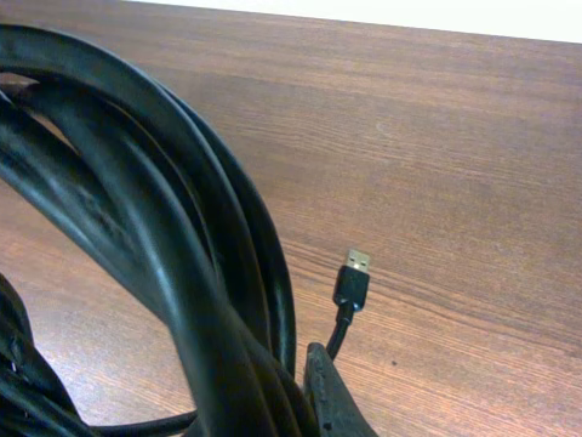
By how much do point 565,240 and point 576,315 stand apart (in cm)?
7.8

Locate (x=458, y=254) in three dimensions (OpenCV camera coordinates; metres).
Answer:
(0.179, 0.038, 0.420)

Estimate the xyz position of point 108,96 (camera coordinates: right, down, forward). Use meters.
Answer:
(-0.032, -0.022, 0.069)

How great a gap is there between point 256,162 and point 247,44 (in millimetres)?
234

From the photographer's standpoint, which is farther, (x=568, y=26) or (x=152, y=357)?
(x=568, y=26)

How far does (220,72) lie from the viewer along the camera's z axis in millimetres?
607

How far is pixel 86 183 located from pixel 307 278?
374mm

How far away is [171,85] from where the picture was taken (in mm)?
610

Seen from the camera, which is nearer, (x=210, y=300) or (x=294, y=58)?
(x=210, y=300)

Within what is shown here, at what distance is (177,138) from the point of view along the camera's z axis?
0.07 meters

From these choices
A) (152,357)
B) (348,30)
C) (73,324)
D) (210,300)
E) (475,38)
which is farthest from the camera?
(348,30)

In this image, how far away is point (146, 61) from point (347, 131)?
0.37 meters

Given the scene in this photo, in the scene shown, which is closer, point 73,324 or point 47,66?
point 47,66

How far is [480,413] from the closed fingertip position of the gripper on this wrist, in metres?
0.34

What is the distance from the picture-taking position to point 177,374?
1.334ft

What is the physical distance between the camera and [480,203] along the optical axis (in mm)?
443

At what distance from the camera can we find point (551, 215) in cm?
42.4

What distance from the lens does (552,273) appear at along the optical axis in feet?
1.30

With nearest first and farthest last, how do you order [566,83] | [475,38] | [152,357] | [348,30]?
[152,357], [566,83], [475,38], [348,30]

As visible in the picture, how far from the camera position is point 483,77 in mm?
526

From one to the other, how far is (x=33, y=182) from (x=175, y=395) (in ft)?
1.25

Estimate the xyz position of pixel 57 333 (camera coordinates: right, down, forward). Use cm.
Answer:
(-26.8, 13.1, 44.8)

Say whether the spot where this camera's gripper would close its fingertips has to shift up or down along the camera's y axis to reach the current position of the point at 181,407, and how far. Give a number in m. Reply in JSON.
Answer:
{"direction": "down", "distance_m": 0.154}

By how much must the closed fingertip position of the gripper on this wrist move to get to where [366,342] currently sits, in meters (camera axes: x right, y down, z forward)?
(0.076, 0.089, 0.298)

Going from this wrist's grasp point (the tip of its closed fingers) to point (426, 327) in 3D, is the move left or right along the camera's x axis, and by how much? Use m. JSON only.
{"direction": "right", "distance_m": 0.135}

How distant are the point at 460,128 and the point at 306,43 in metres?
0.27

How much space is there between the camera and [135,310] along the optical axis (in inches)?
17.58
